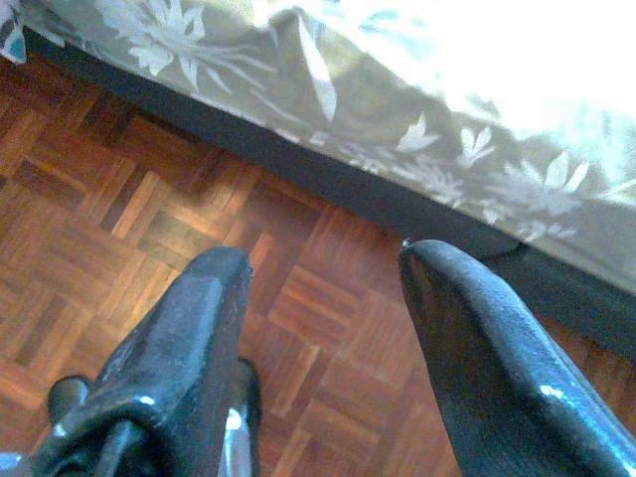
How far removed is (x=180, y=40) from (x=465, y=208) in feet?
1.153

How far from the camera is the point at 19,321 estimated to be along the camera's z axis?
666mm

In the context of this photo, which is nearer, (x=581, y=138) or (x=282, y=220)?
(x=581, y=138)

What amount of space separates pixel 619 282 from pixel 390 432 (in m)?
0.423

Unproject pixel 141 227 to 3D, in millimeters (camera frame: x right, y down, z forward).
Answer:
(-300, -12, 693)

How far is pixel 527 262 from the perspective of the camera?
1.713ft

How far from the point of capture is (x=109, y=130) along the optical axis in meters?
0.707

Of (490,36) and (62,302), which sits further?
(62,302)

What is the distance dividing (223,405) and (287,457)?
695mm

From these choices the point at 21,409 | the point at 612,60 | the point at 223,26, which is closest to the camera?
the point at 612,60

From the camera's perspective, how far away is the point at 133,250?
68.8 centimetres

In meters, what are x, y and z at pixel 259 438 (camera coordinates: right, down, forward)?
(-0.092, 0.345, 0.671)

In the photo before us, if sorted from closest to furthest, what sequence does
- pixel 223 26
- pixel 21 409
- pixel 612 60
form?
pixel 612 60 → pixel 223 26 → pixel 21 409

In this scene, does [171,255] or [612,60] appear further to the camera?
[171,255]

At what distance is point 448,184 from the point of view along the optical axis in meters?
0.426

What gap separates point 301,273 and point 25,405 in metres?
0.499

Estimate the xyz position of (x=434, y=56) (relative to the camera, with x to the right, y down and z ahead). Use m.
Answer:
(0.095, -0.141, 0.314)

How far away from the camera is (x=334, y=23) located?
31.7 centimetres

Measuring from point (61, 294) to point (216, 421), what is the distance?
735mm

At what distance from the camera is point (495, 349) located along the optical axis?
0.061m

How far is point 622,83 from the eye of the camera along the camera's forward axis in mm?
303

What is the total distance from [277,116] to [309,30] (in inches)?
4.85

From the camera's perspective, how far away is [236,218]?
2.299 feet
